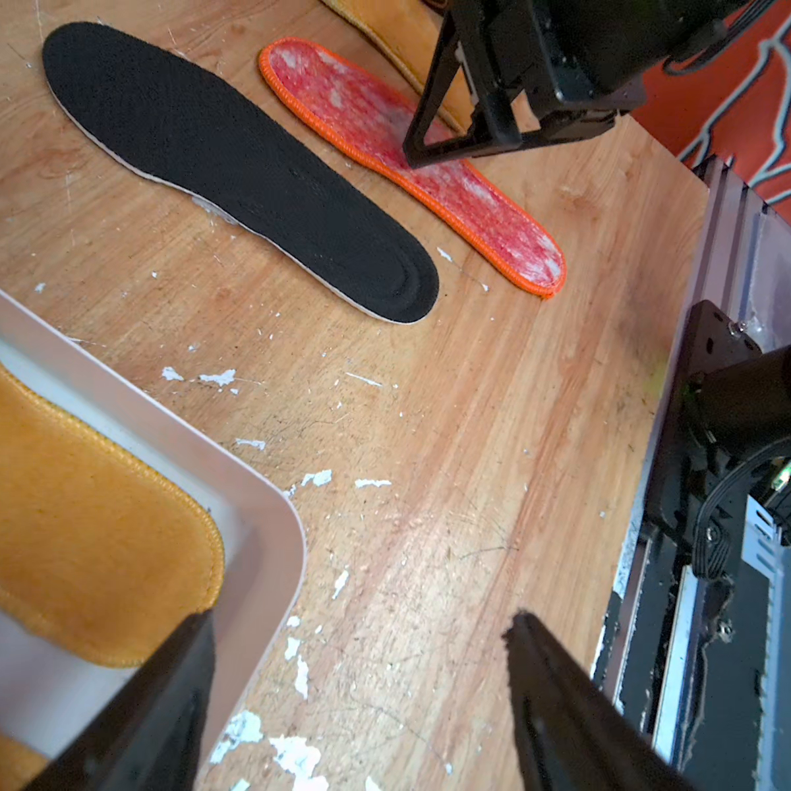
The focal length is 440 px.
jaw alignment to the red-and-white mottled insole located at (341, 100): 8 millimeters to the left; 111 millimeters up
planar fingertip move to the black insole located at (170, 119): 98 millimeters to the left; 99 millimeters up
forward gap from fingertips along the approach axis to the black insole located at (170, 119): 208 millimeters
